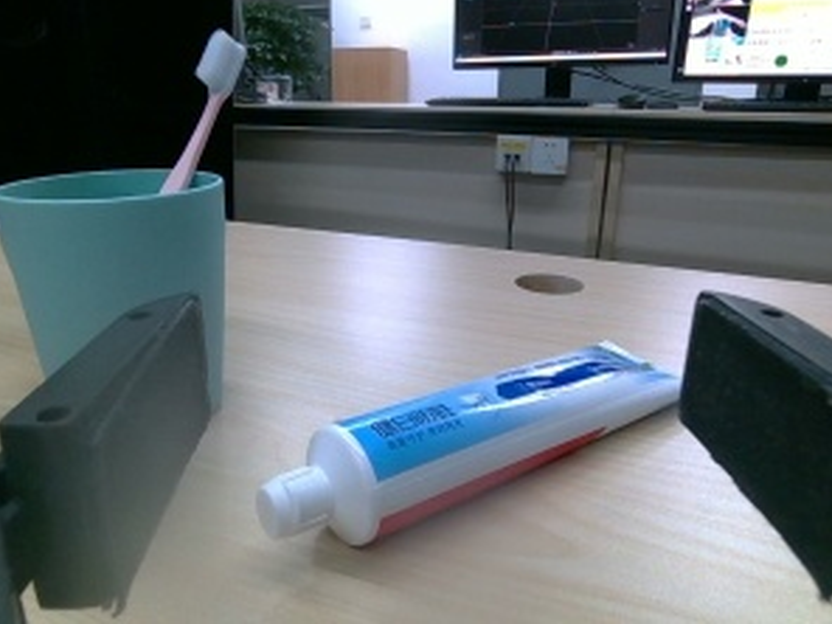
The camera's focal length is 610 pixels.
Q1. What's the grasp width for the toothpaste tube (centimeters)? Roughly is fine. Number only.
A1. 3

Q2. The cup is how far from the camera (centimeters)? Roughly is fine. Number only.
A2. 21

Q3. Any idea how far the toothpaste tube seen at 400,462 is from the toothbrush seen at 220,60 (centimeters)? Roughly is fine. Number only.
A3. 20

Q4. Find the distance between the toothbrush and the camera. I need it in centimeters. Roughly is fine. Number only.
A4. 28

